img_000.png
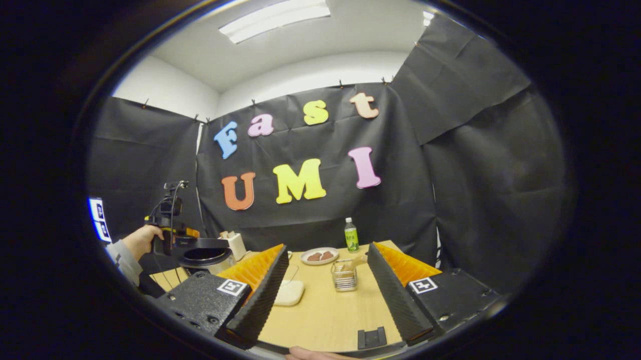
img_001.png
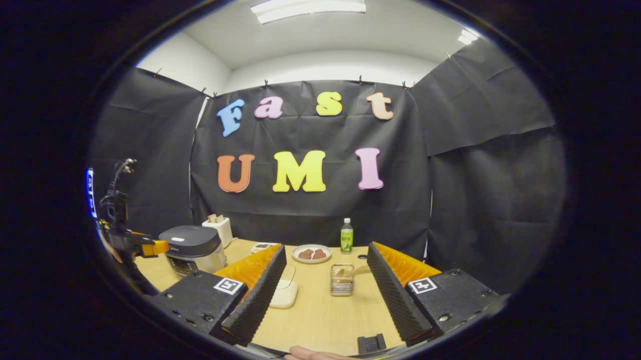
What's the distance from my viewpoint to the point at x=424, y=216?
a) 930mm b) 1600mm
a) 930mm
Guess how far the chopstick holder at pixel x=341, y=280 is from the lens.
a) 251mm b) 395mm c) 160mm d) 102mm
b) 395mm
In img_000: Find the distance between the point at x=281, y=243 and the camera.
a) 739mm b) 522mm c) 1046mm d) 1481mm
c) 1046mm
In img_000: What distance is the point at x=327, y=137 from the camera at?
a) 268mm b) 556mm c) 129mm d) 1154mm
d) 1154mm
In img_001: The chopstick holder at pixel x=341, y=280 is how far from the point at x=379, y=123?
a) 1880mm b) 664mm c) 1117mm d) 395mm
c) 1117mm
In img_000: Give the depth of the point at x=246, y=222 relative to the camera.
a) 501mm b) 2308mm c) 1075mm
c) 1075mm
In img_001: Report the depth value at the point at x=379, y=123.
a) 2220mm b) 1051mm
b) 1051mm
